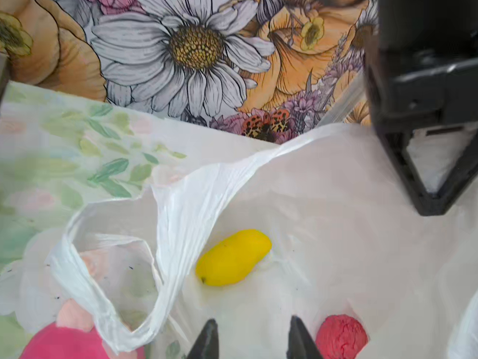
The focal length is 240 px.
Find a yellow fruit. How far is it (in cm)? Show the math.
Position in the image: (234, 257)
Opposite edges: (203, 282), (265, 235)
Apparent size = sqrt((265 - 203)^2 + (282 - 235)^2) = 78 px
Actual size: about 11.3 cm
Distance from the camera = focal length * actual size / apparent size = 240 * 11.3 / 78 = 34.8 cm
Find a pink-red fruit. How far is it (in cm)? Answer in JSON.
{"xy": [339, 342], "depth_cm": 33.4}
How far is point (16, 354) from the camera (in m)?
0.209
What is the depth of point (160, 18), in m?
0.425
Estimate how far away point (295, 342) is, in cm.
8.0
